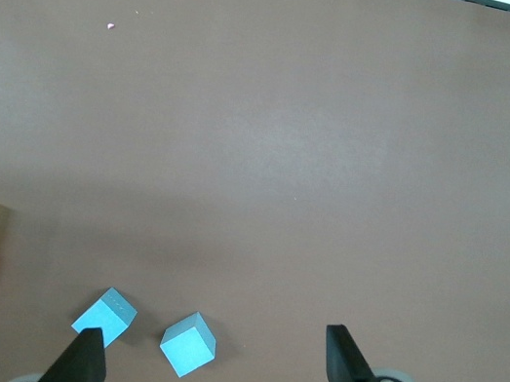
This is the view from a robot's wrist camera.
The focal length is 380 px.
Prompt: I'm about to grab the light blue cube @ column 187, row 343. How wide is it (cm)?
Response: 7.8

